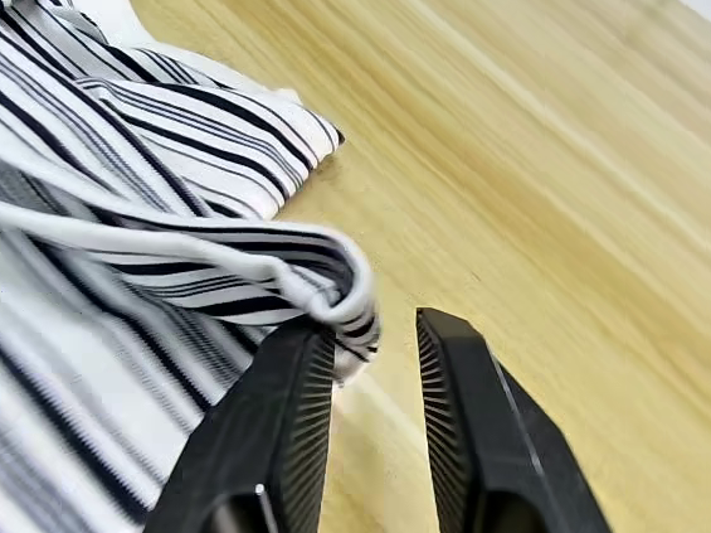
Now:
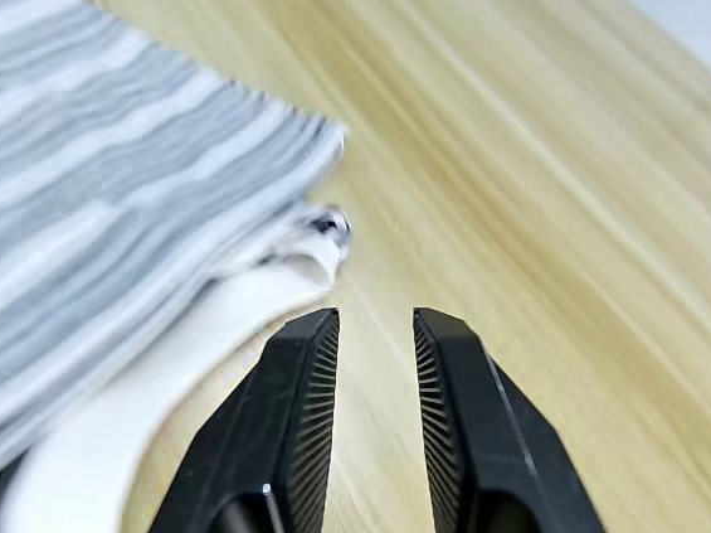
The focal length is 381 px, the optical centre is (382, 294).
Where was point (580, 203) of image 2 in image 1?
[516, 95]
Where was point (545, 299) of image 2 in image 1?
[480, 199]
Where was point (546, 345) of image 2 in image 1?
[485, 250]
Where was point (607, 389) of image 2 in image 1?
[564, 293]
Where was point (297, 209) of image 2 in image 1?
moved
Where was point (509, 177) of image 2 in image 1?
[426, 69]
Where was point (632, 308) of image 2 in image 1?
[586, 201]
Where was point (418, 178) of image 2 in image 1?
[305, 72]
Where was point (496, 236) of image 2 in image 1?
[413, 133]
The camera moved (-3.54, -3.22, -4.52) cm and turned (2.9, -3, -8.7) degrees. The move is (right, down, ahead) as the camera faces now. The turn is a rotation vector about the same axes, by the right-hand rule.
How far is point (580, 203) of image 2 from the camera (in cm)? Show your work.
Same point in image 1: (516, 95)
Lens distortion: small
Corrected for the turn = (516, 95) rotated by (-2.9, 3, 8.7) degrees = (563, 139)
Shift in y = 139 − 203 = -64 px
Pixels from centre = 139 − 294 = -155 px
Depth = (focal length × move down − pixels from centre × move ahead) / shift = (381 × (-3.22) − (-155) × (-4.52)) / (-64) = (-1226.82 − 700.6) / (-64) = -1927.42 / (-64) = 30.1 cm
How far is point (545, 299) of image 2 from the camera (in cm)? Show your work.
Same point in image 1: (480, 199)
Lens distortion: small
Corrected for the turn = (480, 199) rotated by (-2.9, 3, 8.7) degrees = (512, 235)
Shift in y = 235 − 299 = -64 px
Pixels from centre = 235 − 294 = -59 px
Depth = (focal length × move down − pixels from centre × move ahead) / shift = (381 × (-3.22) − (-59) × (-4.52)) / (-64) = (-1226.82 − 266.68) / (-64) = -1493.5 / (-64) = 23.3 cm
